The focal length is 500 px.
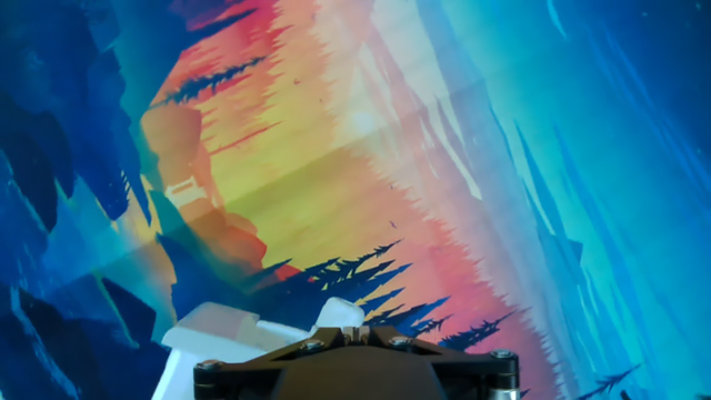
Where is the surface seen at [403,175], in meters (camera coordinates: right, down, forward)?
(0.041, -0.031, 0.469)

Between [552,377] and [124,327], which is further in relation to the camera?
[552,377]

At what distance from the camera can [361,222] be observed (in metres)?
0.464

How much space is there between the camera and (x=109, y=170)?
0.437 meters

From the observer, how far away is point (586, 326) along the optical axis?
490 mm

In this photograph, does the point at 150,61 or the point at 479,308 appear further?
the point at 479,308

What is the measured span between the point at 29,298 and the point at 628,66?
0.592 metres

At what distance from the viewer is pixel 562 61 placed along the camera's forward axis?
1.598ft

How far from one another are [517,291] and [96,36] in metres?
0.445

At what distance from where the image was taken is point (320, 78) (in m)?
0.458

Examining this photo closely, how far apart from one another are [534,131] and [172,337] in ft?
1.225

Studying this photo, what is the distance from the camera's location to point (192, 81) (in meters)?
0.445

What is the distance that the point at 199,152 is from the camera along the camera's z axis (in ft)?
1.463

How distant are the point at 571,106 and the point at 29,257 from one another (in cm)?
51.1

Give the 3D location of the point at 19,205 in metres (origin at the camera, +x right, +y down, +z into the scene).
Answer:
(-0.291, -0.003, 0.429)

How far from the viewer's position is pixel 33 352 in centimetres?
43.1

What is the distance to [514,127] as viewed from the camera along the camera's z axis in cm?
48.2

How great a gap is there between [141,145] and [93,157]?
4.1cm

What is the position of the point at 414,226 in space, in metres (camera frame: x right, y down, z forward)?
(0.051, 0.017, 0.471)

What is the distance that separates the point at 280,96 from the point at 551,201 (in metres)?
0.276

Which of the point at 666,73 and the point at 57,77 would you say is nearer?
the point at 57,77
